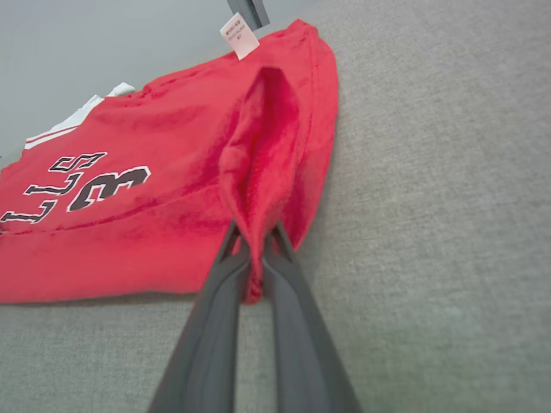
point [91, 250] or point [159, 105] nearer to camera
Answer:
Point [91, 250]
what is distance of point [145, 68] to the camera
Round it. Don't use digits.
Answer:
Twenty-five inches
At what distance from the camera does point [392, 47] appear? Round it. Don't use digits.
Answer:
Seven inches
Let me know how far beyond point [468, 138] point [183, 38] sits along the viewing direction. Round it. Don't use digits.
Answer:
Eighteen inches
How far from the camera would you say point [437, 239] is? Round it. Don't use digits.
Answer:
Four inches
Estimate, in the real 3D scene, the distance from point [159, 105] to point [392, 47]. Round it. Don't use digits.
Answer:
Seven inches
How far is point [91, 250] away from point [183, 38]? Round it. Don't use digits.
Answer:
Twenty-three inches
